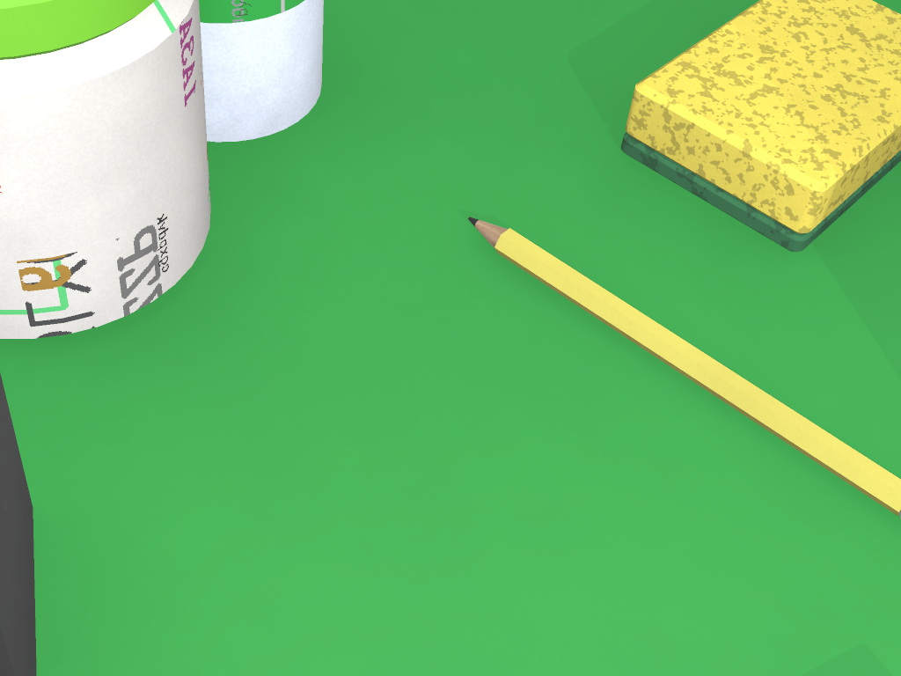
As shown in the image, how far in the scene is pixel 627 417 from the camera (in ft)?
1.04

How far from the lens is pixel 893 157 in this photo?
391 mm

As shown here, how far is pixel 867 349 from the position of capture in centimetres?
34.2

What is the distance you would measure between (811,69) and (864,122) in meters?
0.03

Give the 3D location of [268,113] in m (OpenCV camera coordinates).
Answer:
(-0.052, -0.065, 0.374)

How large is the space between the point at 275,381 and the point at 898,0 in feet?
0.93

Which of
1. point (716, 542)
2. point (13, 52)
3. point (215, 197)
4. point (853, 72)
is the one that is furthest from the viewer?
point (853, 72)

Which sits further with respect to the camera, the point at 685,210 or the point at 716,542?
the point at 685,210

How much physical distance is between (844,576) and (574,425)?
2.78 inches

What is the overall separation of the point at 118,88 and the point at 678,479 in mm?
154

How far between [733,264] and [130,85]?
172 millimetres

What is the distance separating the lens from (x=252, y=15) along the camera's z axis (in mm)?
348

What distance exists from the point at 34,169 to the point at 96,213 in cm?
2.0

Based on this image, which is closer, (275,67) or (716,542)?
(716,542)

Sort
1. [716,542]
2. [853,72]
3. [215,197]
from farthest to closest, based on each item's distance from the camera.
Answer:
1. [853,72]
2. [215,197]
3. [716,542]

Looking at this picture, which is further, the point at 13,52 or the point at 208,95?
the point at 208,95

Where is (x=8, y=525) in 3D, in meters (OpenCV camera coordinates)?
(-0.081, 0.034, 0.239)

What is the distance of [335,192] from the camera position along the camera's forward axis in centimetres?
36.5

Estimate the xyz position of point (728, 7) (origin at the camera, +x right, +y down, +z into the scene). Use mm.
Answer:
(97, -115, 451)

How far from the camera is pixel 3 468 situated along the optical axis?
0.24 metres

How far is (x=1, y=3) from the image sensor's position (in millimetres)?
250

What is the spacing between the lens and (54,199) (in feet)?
0.93

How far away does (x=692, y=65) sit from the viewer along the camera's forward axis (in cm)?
38.0
